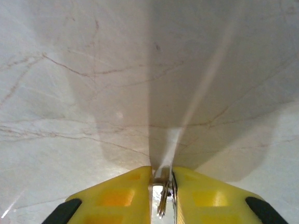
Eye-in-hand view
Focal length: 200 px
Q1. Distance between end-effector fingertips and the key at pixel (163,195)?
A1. 1.1 centimeters

